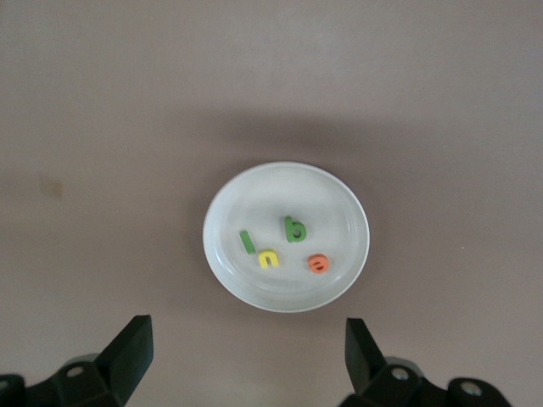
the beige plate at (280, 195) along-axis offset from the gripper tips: 0.237 meters
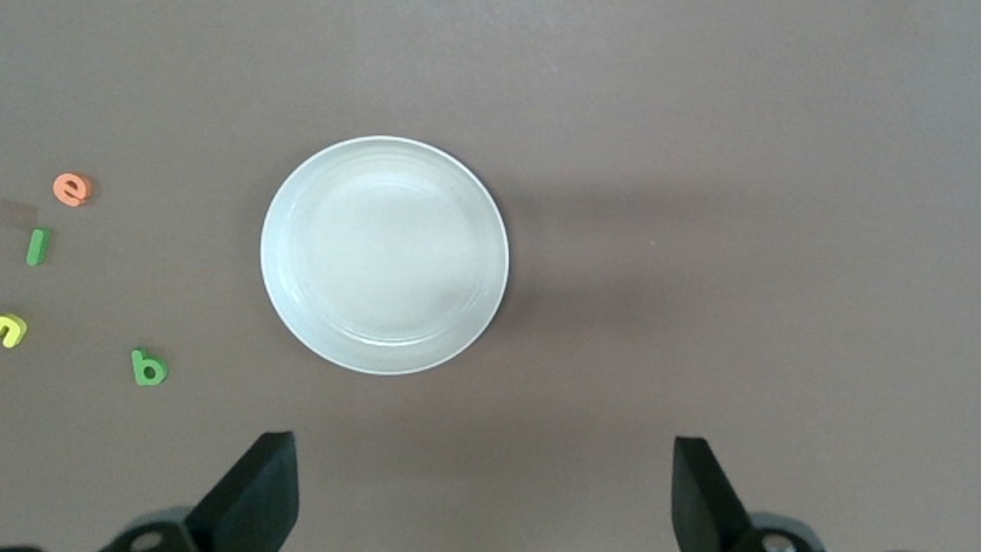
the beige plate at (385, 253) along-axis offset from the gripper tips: 0.373 meters
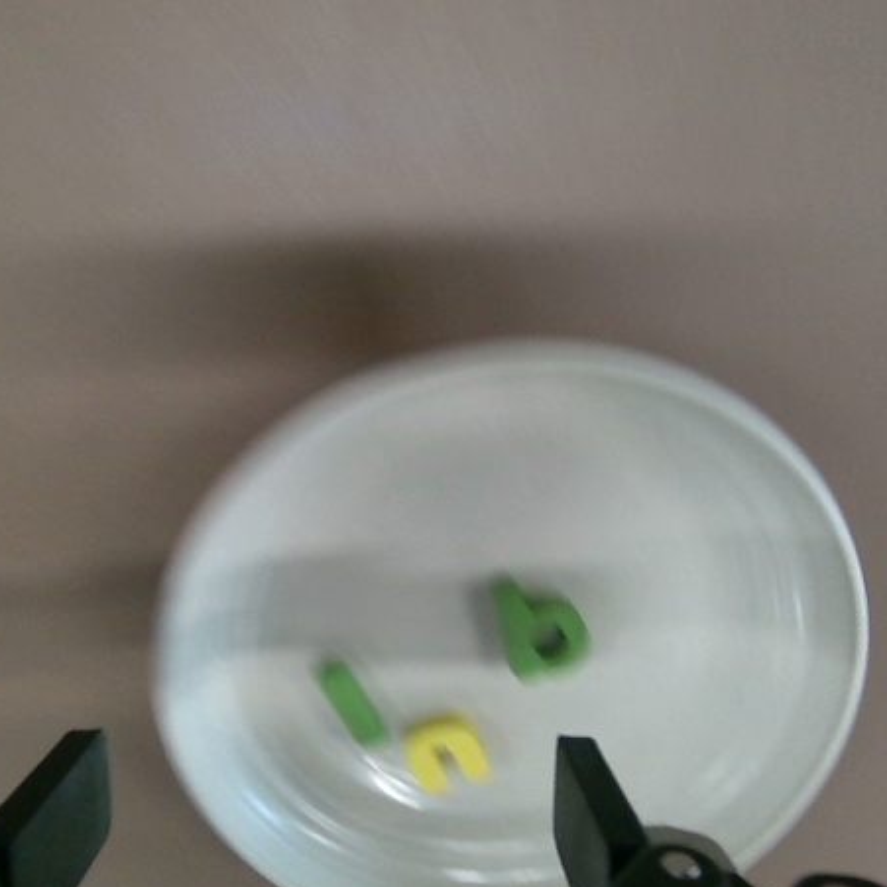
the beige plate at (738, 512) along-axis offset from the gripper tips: 0.052 meters
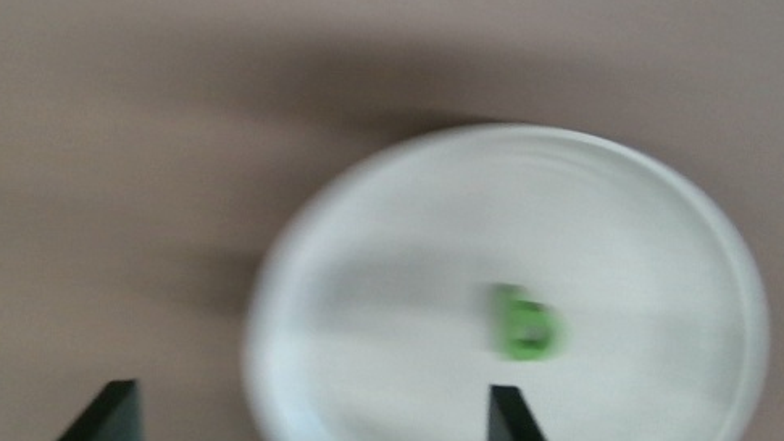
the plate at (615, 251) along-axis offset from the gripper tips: 0.087 meters
